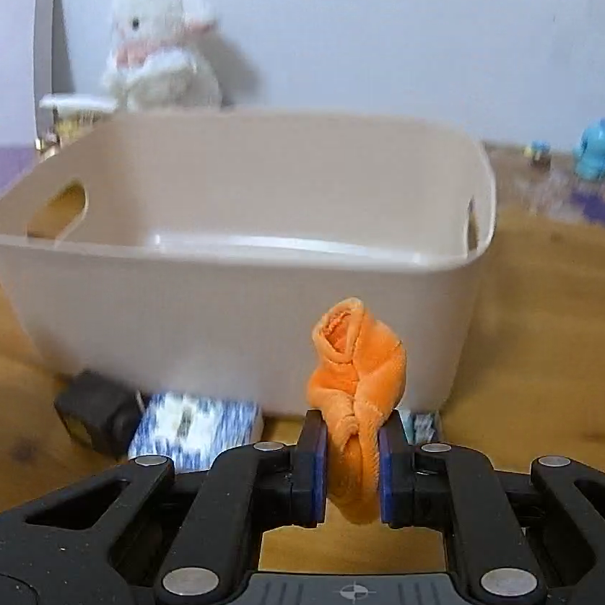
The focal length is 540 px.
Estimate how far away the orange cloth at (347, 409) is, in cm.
13.0
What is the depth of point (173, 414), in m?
0.272
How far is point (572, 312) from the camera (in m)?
0.383
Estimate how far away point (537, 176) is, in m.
0.579
